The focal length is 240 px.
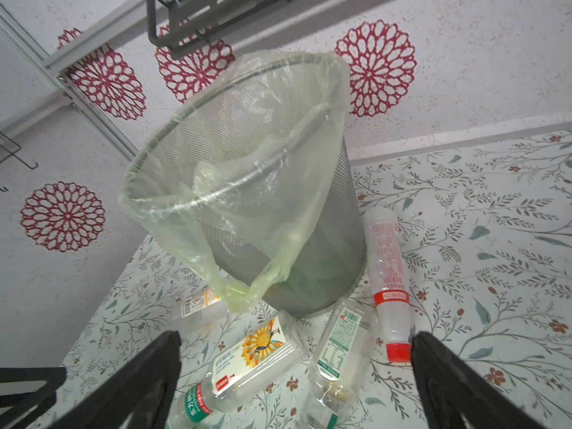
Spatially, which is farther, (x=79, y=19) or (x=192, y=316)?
(x=79, y=19)

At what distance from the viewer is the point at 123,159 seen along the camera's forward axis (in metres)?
0.786

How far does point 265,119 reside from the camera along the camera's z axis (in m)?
0.385

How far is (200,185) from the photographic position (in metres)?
0.173

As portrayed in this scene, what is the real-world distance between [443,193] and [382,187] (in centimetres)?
11.1

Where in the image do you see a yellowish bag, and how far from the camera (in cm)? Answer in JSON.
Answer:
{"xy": [246, 230], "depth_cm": 18.7}

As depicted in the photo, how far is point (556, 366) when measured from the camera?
0.798 ft

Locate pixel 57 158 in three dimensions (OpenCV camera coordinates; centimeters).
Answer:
(-58.4, -13.5, 64.1)

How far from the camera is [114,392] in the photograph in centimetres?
6.7

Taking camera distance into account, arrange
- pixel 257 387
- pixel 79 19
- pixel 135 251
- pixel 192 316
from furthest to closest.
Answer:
pixel 135 251 → pixel 79 19 → pixel 192 316 → pixel 257 387

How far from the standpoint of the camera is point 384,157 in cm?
54.8

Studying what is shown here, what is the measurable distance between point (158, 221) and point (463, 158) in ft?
1.722

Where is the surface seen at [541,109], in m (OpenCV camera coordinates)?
(0.487, -0.188, 0.428)

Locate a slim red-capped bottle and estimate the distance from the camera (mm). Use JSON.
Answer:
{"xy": [388, 281], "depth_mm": 319}

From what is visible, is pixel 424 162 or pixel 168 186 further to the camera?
pixel 424 162

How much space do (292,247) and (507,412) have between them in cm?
17.7

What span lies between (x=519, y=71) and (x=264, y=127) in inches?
18.13

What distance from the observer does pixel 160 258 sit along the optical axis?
65.3cm

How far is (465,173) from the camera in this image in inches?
16.78
